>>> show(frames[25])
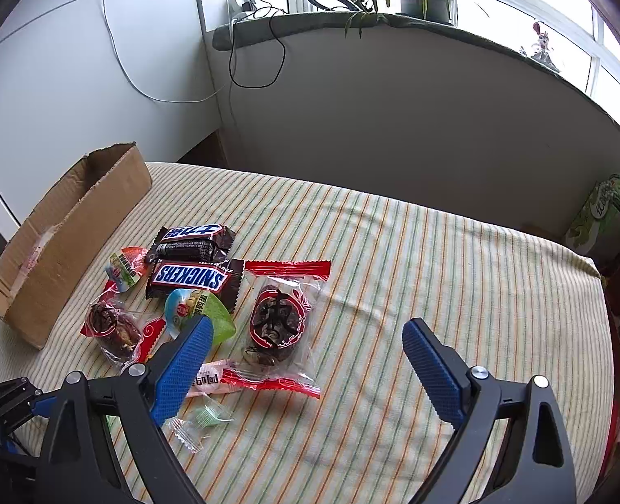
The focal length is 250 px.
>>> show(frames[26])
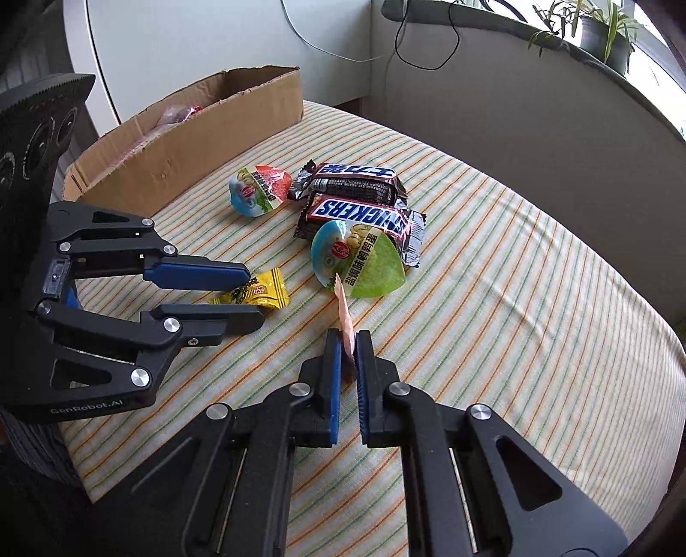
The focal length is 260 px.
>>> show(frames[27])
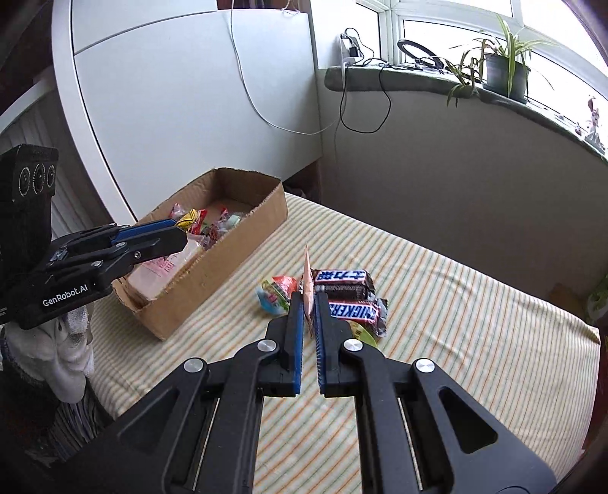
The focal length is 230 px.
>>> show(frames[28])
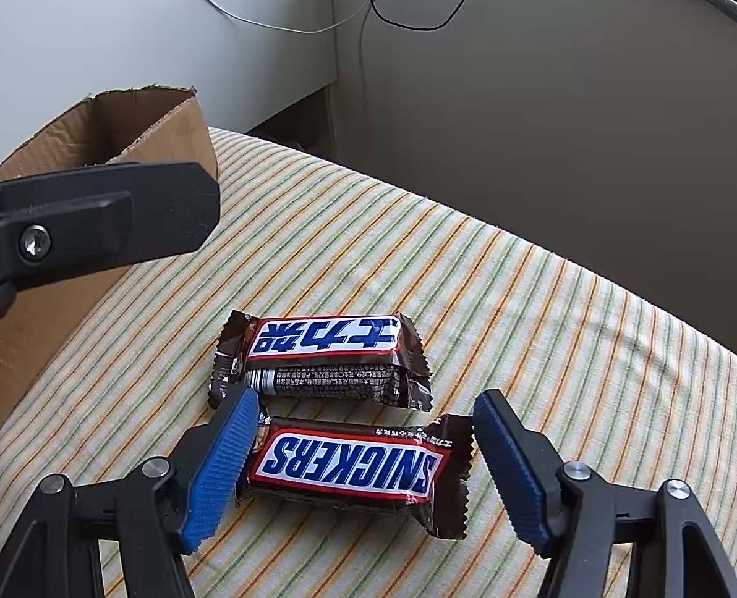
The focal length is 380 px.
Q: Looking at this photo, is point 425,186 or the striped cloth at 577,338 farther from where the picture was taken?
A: point 425,186
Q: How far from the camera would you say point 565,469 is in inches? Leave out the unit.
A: 2.8
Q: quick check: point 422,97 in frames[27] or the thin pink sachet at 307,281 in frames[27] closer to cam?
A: thin pink sachet at 307,281 in frames[27]
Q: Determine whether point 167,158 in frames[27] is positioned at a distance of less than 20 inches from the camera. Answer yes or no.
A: Yes.
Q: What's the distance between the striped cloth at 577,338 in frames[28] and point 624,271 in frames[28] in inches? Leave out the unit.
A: 20.5
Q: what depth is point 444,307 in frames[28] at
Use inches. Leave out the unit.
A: 6.4
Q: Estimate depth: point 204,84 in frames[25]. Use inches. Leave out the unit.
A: 21.7
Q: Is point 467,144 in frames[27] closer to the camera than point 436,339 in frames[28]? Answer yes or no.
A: No.
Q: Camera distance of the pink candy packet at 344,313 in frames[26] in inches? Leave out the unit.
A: 4.8
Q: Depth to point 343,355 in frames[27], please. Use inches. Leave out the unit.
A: 3.0
